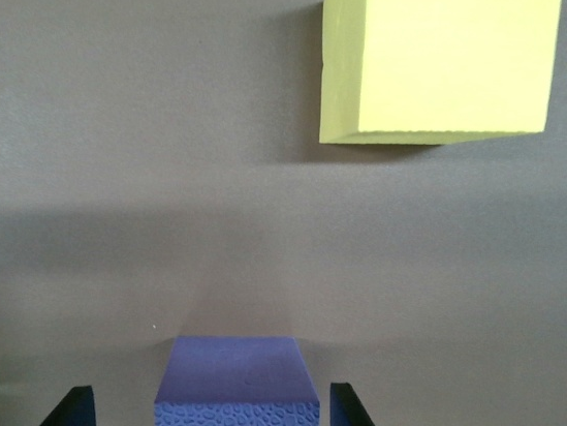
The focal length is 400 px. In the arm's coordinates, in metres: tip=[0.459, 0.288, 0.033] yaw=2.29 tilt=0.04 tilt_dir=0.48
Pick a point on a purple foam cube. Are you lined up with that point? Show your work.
Purple foam cube: pixel (238, 403)
Where the gripper would land: (212, 391)
Offset right in the picture ≈ 0.011 m
Offset up in the picture ≈ 0.005 m, ignoring height (the point only appears below the landing spot because of the viewpoint)
Picture right, in the arm's axes = (cos(yaw), sin(yaw)) = (cos(2.29), sin(2.29)) = (-0.659, 0.752)
Picture up, in the arm's axes = (-sin(yaw), cos(yaw)) = (-0.752, -0.659)
Move = offset right × picture right + offset up × picture up = 0.011 × (-0.659, 0.752) + 0.005 × (-0.752, -0.659) = (-0.011, 0.005) m
Goal = tip + move = (0.459, 0.288) + (-0.011, 0.005) = (0.448, 0.293) m
Distance to move = √((-0.011)² + 0.005²) = 0.012 m
Lined up (within 0.02 m)? 0.012 < 0.02, so yes
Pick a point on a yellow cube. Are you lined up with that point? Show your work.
Yellow cube: pixel (423, 68)
Where the gripper would land: (212, 391)
Offset right in the picture ≈ 0.070 m
Offset up in the picture ≈ 0.119 m
Picture right, in the arm's axes = (cos(yaw), sin(yaw)) = (cos(2.29), sin(2.29)) = (-0.659, 0.752)
Picture up, in the arm's axes = (-sin(yaw), cos(yaw)) = (-0.752, -0.659)
Move = offset right × picture right + offset up × picture up = 0.070 × (-0.659, 0.752) + 0.119 × (-0.752, -0.659) = (-0.136, -0.026) m
Goal = tip + move = (0.459, 0.288) + (-0.136, -0.026) = (0.323, 0.262) m
Distance to move = √((-0.136)² + (-0.026)²) = 0.138 m
Lined up (within 0.02 m)? 0.138 ≥ 0.02, so no
